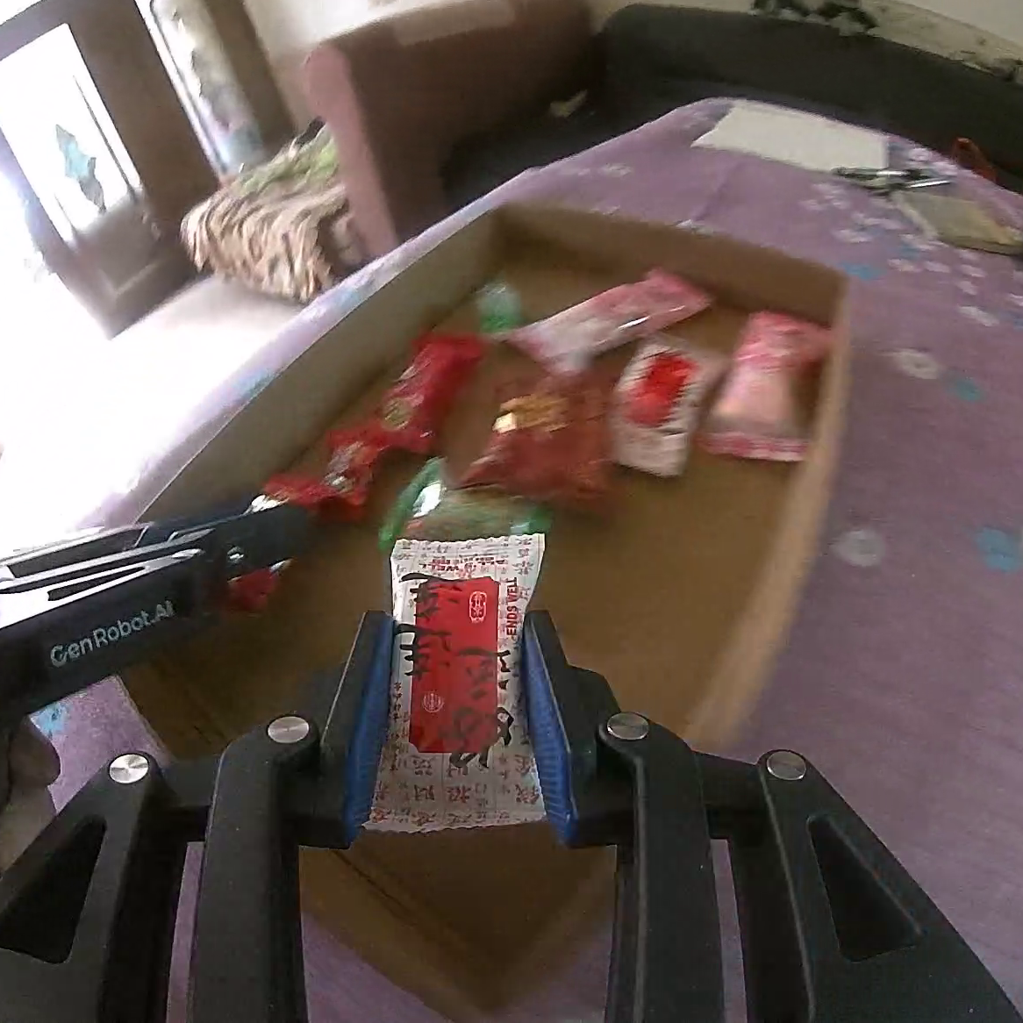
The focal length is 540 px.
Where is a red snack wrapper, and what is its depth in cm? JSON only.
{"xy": [567, 339], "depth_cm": 22.2}
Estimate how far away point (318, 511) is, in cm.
20.5
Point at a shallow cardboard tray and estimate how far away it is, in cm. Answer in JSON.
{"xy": [674, 593], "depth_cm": 15.9}
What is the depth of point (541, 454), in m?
0.181
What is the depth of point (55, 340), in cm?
237.1
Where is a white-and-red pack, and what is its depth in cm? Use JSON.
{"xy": [460, 759], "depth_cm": 10.5}
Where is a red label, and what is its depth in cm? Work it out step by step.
Location: (454, 625)
Edges: (413, 665), (497, 665)
Span in pixels = 497 − 413 = 84 px
Actual span ≈ 1.9 cm
Depth = focal length × actual span ÷ span in pixels = 540 × 1.9 ÷ 84 = 12.2 cm
